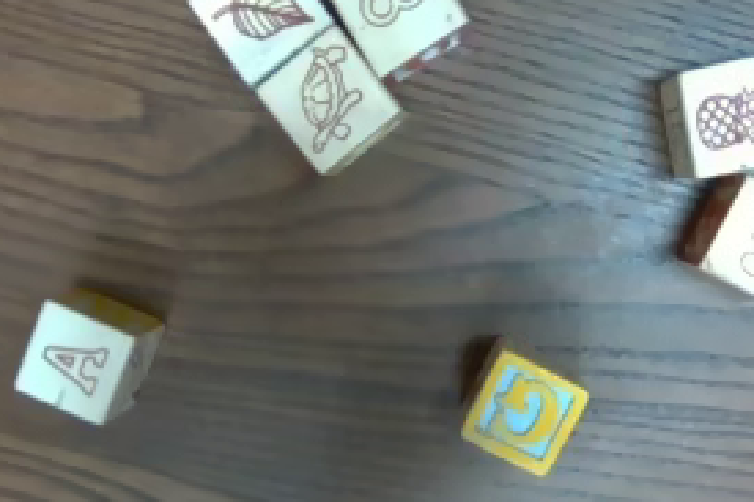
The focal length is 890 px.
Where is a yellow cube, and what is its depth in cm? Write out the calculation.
Pixel: (530, 401)
Edges: (479, 388), (567, 438)
Apparent size = sqrt((567 - 479)^2 + (438 - 388)^2) = 101 px
Actual size ≈ 3.0 cm
Depth = focal length * actual size / apparent size = 890 * 3.0 / 101 = 26.4 cm
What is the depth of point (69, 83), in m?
0.282
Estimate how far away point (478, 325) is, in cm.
29.2
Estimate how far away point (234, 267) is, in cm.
29.1
